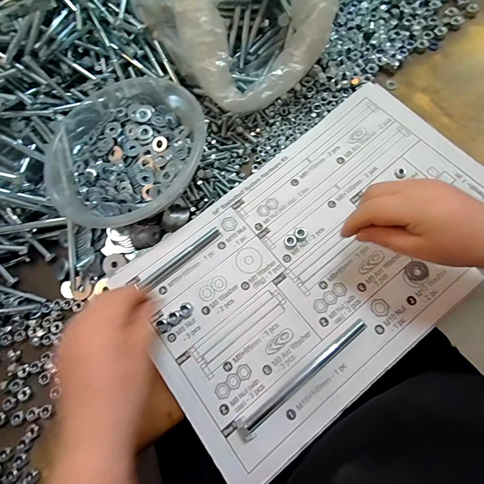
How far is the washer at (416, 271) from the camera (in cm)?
32.4
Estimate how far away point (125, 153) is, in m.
0.36
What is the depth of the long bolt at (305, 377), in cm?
29.8
